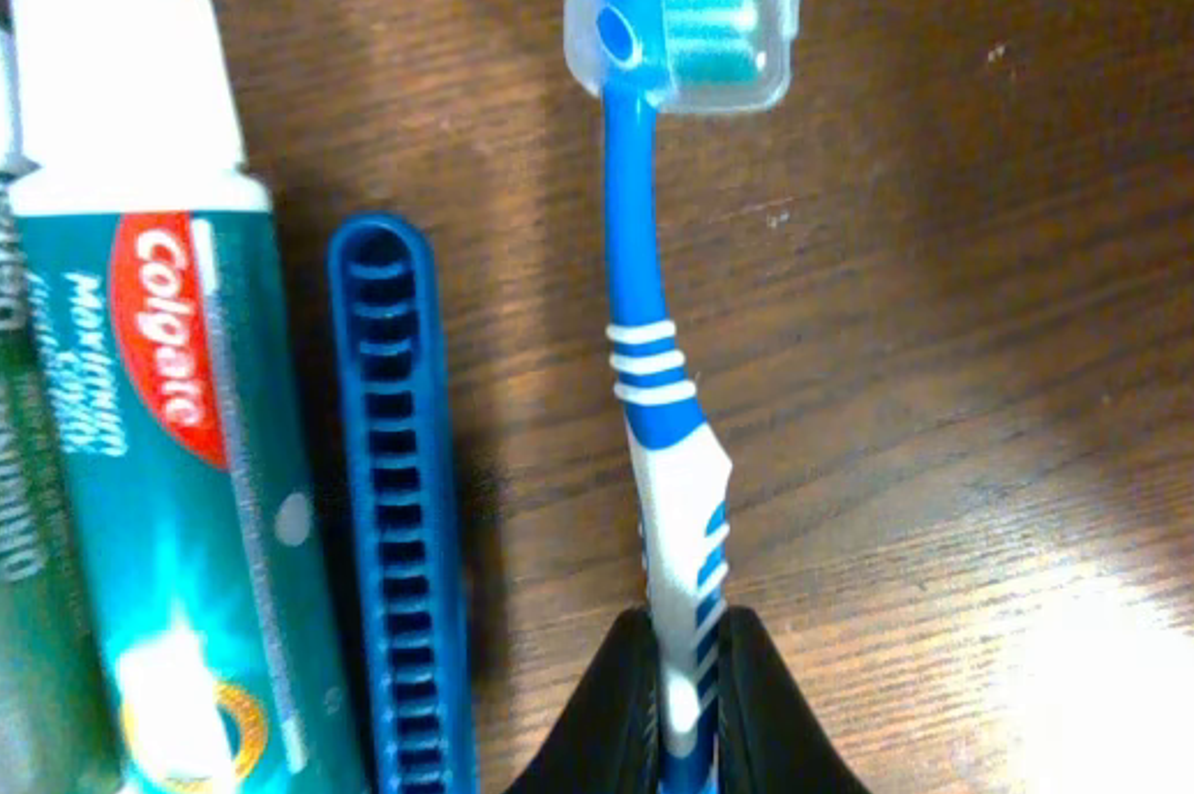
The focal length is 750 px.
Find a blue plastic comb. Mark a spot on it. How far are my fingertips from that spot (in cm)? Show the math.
Where the fingertips would meet: at (686, 648), depth ≈ 9.5 cm
Blue plastic comb: at (382, 268), depth ≈ 8.6 cm
Ahead = object depth − fingertip depth = 8.6 − 9.5 = -0.9 cm
Right of the fingertips ≈ -3.5 cm
Down from the fingertips ≈ -4.7 cm
Distance = √(ahead² + right² + down²) = √((-0.9)² + (-3.5)² + (-4.7)²) = 5.9 cm
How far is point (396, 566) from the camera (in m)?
0.091
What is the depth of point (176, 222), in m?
0.073
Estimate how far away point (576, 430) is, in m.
0.101
